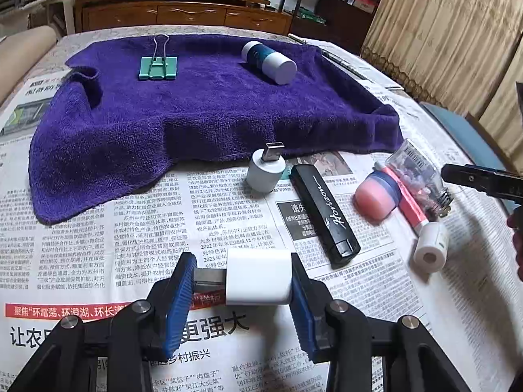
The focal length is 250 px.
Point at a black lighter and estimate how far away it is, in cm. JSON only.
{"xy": [324, 212], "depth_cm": 15.7}
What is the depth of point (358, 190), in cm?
17.9
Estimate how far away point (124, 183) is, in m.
0.142
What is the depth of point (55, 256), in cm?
11.0
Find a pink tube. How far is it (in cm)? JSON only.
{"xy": [415, 212], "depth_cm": 18.1}
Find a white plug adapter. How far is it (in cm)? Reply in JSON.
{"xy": [259, 277], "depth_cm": 9.8}
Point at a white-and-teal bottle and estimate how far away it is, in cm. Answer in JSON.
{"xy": [269, 62], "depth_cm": 26.7}
